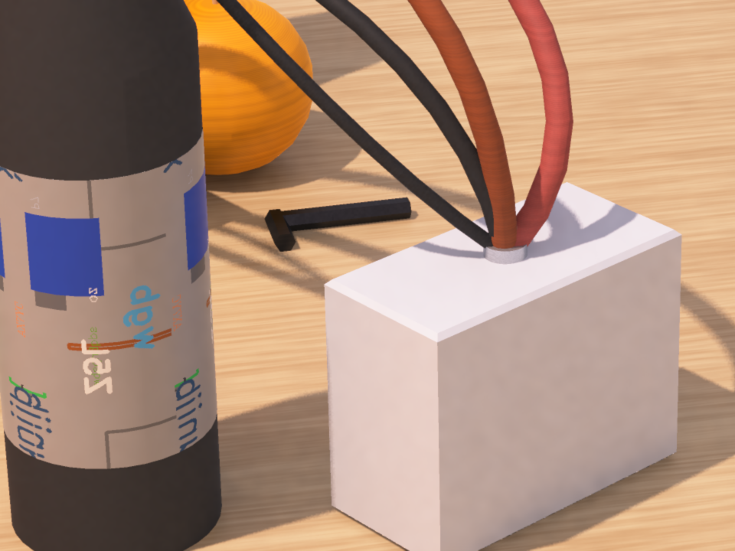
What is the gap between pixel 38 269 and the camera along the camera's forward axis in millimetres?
1071

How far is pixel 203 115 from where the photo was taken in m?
1.360

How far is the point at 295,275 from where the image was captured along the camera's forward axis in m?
1.316

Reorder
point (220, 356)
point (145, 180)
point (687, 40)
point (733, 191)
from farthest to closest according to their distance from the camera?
point (687, 40) → point (733, 191) → point (220, 356) → point (145, 180)

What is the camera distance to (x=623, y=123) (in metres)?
1.444

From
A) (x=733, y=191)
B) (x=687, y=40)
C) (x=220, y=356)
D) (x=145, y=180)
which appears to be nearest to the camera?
(x=145, y=180)

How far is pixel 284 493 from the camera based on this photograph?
1162 mm

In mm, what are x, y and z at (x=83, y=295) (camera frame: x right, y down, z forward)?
(-95, 7, 1071)

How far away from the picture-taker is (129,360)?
3.557 ft

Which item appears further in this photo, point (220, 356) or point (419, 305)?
point (220, 356)

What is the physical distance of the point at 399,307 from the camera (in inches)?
42.84

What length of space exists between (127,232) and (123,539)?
4.69 inches

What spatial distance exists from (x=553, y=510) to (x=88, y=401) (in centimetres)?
17.5

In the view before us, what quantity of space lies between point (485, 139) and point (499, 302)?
0.183ft

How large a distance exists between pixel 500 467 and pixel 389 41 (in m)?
0.154

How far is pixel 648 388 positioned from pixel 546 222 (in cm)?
7.1

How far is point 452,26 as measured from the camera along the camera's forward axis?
108.2 centimetres

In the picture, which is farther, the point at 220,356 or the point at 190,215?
the point at 220,356

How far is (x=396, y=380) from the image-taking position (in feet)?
3.590

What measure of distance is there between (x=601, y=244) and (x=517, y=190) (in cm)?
25.9

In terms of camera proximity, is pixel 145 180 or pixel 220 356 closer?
pixel 145 180

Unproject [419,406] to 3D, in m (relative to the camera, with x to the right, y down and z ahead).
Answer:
(0.018, 0.045, 1.089)

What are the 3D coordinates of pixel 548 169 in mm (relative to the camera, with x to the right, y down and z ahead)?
(63, -37, 1111)
